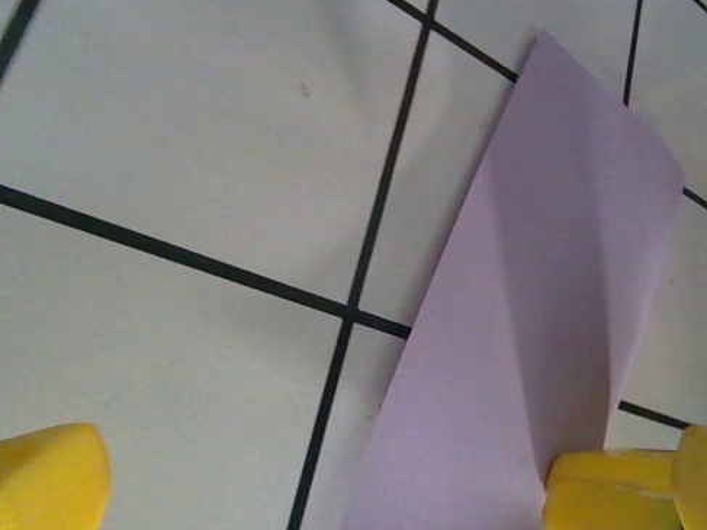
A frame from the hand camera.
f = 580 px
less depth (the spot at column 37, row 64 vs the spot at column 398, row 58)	the spot at column 37, row 64
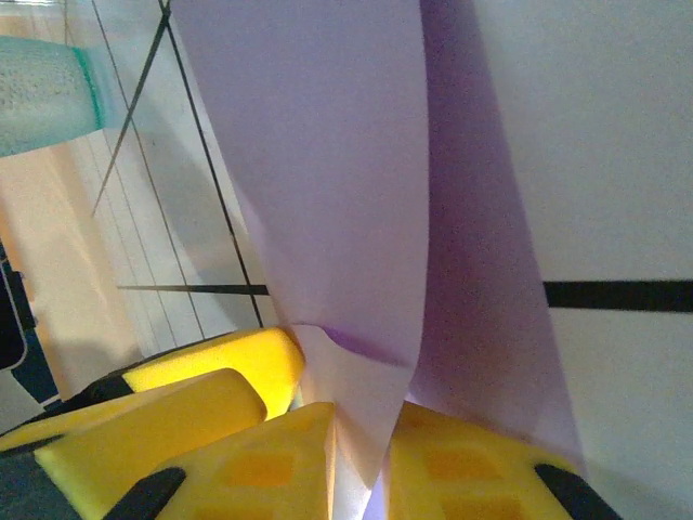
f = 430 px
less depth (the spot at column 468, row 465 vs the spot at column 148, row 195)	the spot at column 468, row 465
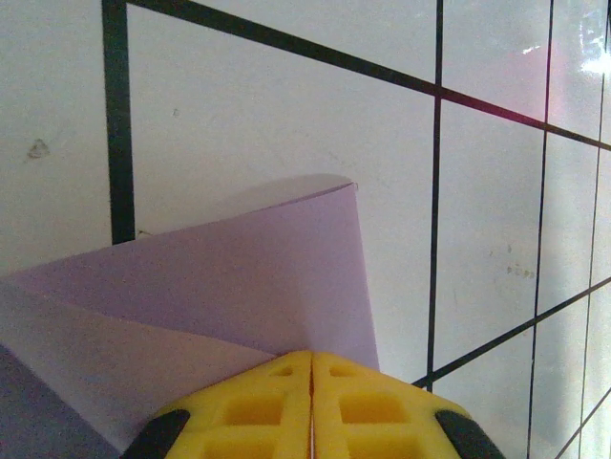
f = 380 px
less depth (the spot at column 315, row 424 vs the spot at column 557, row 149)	the spot at column 315, row 424
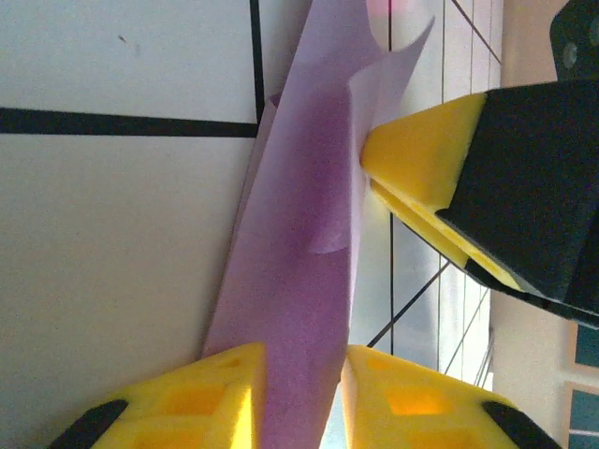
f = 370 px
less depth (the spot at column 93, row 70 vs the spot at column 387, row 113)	the spot at column 93, row 70
